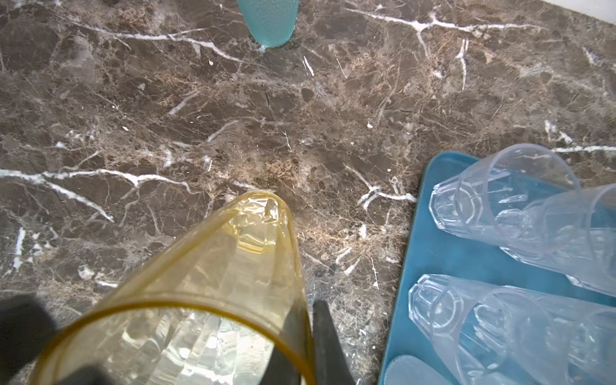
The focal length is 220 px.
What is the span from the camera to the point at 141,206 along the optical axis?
0.240 meters

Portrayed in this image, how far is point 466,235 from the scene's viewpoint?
9.14 inches

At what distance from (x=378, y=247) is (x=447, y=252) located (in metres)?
0.082

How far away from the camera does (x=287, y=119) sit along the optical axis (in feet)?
0.863

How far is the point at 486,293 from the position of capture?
16.4 centimetres

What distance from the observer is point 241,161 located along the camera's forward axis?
25.3cm

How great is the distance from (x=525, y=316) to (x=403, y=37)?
1.027ft

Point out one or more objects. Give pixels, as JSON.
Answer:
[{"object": "yellow glass", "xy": [216, 283]}]

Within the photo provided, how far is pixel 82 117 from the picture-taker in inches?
9.63

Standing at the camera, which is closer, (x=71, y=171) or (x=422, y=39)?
(x=71, y=171)

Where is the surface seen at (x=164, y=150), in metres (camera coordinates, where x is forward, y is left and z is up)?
(0.248, 0.163, 0.043)

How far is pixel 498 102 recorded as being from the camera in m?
0.288

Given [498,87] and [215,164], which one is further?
[498,87]

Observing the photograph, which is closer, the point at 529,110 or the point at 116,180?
the point at 116,180

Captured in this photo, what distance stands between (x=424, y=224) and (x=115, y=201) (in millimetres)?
353

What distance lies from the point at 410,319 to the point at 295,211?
0.567 feet

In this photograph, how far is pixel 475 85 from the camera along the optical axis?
28.8cm

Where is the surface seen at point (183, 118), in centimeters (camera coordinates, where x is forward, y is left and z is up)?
(25.3, 14.5, 8.0)
